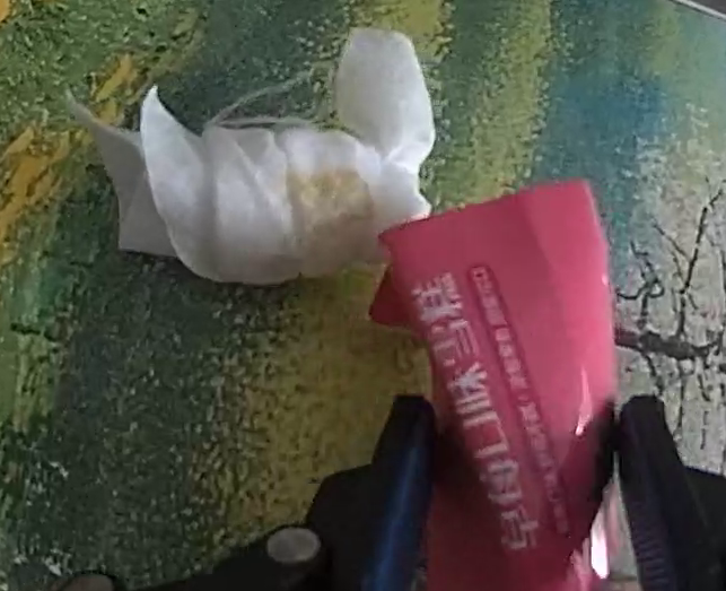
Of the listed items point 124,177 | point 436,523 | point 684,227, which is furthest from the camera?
point 684,227

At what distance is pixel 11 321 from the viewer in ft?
0.451

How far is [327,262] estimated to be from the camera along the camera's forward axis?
0.134 m

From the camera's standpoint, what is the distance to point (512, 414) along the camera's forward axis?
107 millimetres

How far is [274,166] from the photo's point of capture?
12.2cm

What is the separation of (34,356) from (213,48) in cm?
8.8

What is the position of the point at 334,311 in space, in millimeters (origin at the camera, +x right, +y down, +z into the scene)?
(-6, 3, 146)

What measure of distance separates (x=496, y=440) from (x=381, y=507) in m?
0.025

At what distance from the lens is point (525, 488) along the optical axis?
0.106 metres

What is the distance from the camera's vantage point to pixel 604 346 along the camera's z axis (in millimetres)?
112

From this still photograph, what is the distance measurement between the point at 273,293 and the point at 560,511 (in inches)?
2.90

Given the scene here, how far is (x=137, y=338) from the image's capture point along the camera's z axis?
14.0 centimetres

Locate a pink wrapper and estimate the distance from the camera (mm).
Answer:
(510, 399), 107 mm

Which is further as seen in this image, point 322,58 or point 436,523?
point 322,58

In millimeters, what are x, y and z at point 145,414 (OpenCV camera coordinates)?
(-45, 24, 134)

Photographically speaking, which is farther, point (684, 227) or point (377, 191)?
point (684, 227)

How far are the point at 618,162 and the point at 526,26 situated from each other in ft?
0.163

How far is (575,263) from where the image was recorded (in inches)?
4.34
